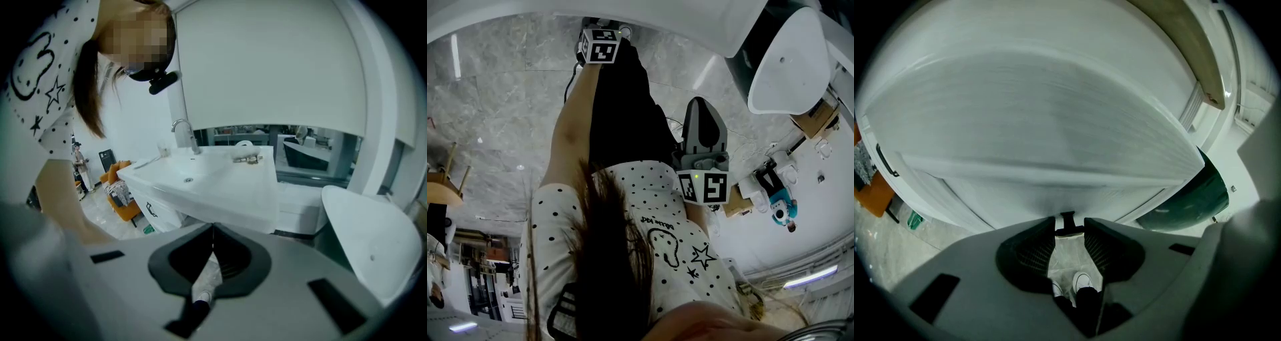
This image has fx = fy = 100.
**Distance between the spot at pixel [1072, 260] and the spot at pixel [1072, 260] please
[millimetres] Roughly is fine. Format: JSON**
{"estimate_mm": 4}

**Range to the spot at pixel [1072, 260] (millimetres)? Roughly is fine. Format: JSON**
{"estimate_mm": 400}

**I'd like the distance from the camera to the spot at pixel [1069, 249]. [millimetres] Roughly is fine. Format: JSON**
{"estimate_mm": 429}

